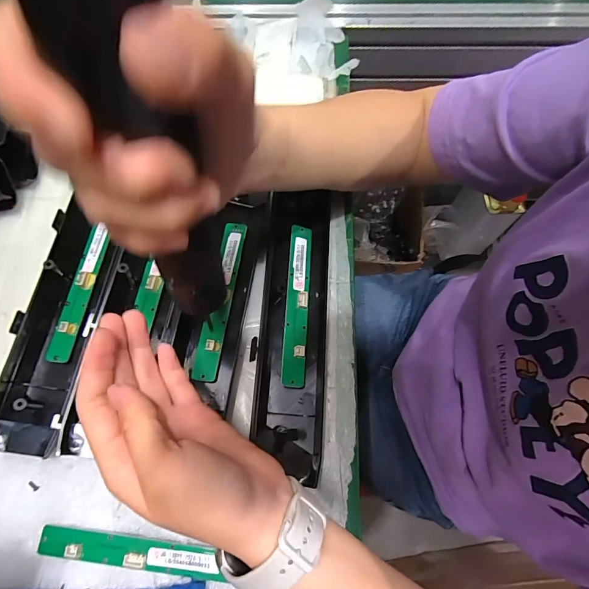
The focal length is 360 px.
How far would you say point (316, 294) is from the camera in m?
0.303

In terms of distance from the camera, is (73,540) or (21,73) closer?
(21,73)

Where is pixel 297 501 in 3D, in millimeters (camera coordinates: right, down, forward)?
(2, 111, 181)

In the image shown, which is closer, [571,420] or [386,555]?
[571,420]

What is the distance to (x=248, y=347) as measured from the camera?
285 millimetres

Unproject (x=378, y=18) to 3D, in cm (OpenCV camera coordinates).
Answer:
(9.7, -31.6, 44.2)

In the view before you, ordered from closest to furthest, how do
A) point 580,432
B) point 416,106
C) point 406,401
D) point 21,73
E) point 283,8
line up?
point 21,73 → point 580,432 → point 416,106 → point 406,401 → point 283,8

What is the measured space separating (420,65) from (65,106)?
0.497 metres

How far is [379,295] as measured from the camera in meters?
0.498

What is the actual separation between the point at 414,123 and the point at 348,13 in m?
0.239

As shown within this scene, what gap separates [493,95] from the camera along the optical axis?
0.261 m

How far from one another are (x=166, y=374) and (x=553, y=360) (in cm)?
25.0

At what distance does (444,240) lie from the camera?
1105mm

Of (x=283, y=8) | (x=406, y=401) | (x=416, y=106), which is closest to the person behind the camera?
(x=416, y=106)

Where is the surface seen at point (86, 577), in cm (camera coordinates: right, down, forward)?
(-14.1, 19.2, 22.4)

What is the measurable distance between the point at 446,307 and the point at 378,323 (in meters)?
0.089

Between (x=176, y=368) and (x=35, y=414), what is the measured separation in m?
0.128

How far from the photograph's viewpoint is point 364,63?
0.475m

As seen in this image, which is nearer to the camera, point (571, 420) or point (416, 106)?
point (571, 420)

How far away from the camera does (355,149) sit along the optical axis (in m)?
0.269

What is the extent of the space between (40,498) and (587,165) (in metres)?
0.424

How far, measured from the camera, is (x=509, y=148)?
26.0cm

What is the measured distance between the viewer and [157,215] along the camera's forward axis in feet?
0.444
